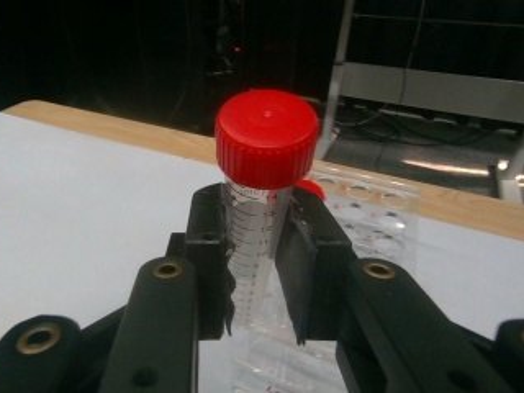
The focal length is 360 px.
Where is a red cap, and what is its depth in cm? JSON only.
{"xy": [267, 125], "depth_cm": 6.1}
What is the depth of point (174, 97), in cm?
159.6
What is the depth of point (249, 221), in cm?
7.5
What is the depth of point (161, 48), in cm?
147.8
